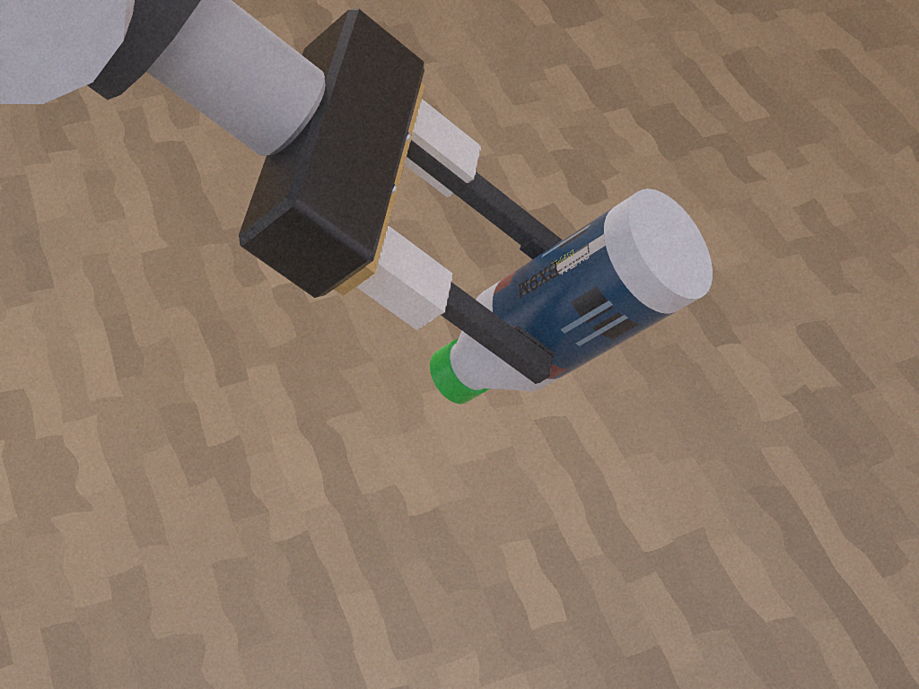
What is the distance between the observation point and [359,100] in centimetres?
67.5

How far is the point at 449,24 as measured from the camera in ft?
10.00

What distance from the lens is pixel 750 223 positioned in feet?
8.55

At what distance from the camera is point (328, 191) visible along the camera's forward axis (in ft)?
2.08

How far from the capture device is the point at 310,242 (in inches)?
24.99

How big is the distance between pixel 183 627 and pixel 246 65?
1.49 m

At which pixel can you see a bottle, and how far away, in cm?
[586,294], 69.5 cm

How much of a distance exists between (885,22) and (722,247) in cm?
77.8

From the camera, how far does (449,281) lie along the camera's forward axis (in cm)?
68.1

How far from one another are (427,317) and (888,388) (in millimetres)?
1779

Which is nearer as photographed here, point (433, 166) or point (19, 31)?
point (19, 31)

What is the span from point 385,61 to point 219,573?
1479mm

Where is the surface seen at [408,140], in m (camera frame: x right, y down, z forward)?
(-0.023, -0.091, 0.702)

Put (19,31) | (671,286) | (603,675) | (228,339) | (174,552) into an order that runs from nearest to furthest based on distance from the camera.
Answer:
(19,31)
(671,286)
(603,675)
(174,552)
(228,339)

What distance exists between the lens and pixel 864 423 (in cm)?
227.7

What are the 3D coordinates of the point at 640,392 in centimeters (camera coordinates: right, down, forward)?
(26.7, 7.1, 232.5)

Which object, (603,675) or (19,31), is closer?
(19,31)

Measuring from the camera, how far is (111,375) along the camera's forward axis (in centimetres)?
235.6
